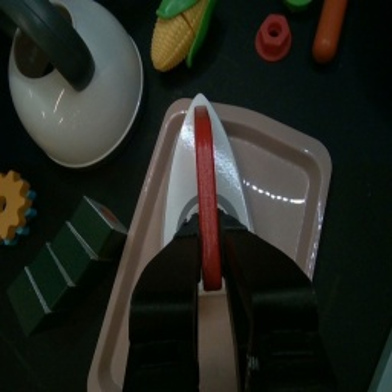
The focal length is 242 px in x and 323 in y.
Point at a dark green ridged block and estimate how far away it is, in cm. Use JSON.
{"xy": [62, 268], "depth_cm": 18.9}
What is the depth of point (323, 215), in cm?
18.8
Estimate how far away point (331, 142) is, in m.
0.200
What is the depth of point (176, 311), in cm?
7.1
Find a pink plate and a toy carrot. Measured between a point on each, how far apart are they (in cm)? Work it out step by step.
Pink plate: at (146, 230), depth: about 21.4 cm
Toy carrot: at (329, 26), depth: about 20.1 cm
Offset across the image: about 20.4 cm
Depth offset = 21.4 - 20.1 = 1.3 cm
Total distance = sqrt(offset across the image^2 + depth offset^2) = sqrt(20.4^2 + 1.3^2) = 20.4 cm
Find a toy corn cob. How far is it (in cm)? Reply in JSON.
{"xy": [184, 30], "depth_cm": 21.1}
